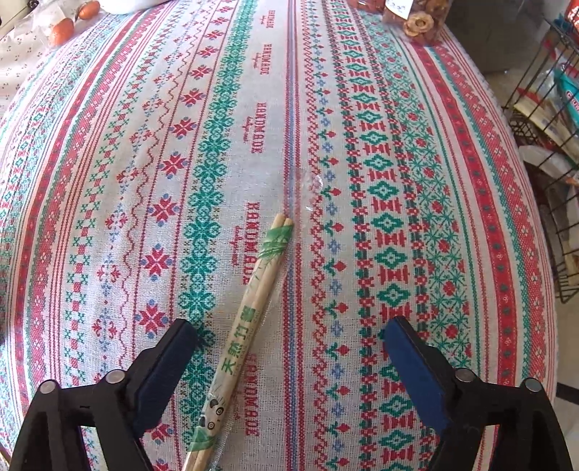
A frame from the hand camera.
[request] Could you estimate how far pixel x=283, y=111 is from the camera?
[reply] It's roughly 0.150 m from the lens.
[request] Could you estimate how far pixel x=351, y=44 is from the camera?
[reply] It's roughly 0.173 m from the lens.
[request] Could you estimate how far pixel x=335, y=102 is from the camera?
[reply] It's roughly 0.152 m from the lens.
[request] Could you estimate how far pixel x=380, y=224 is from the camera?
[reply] It's roughly 0.129 m from the lens.
